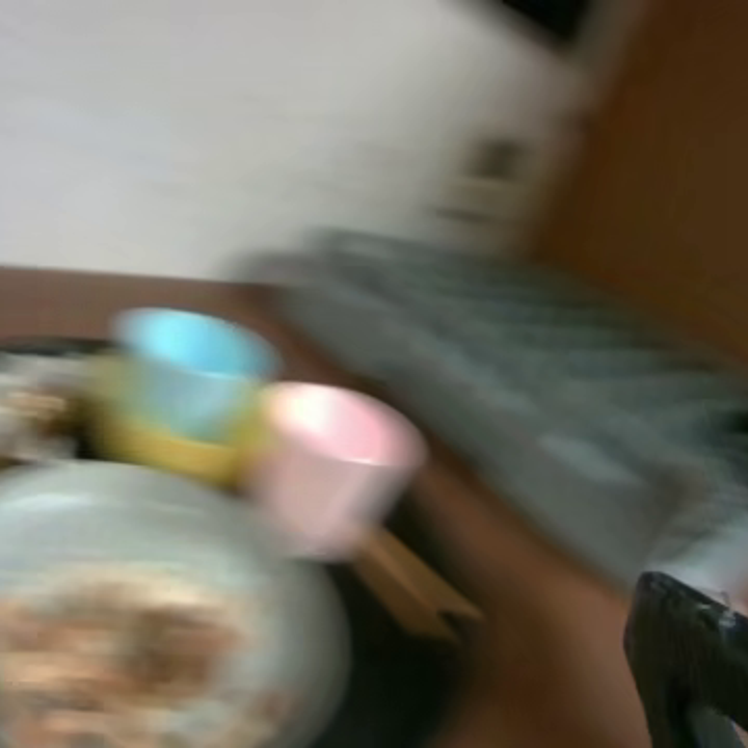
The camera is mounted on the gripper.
> how wide would u say the light blue cup near x=181, y=393 is
3.1in
> Could you tell me how far apart the light blue cup near x=181, y=393 and the black tray near x=408, y=668 really are?
7.6in
